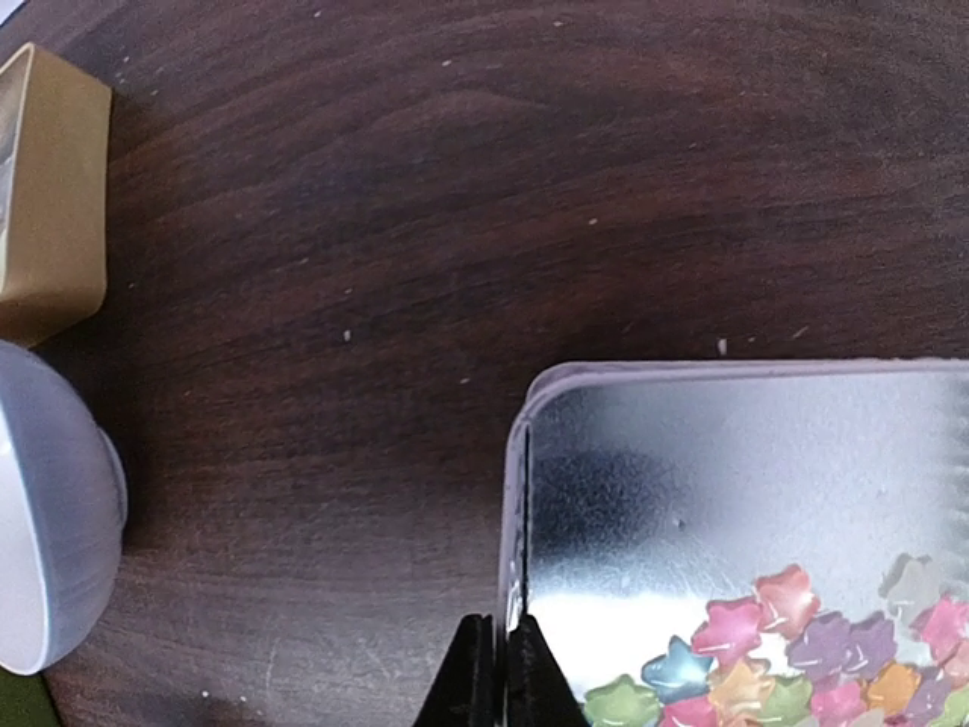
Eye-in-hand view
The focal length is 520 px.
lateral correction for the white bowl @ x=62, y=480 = left
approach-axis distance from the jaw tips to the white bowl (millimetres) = 22
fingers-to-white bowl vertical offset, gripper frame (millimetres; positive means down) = -12
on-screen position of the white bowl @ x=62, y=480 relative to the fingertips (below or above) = above
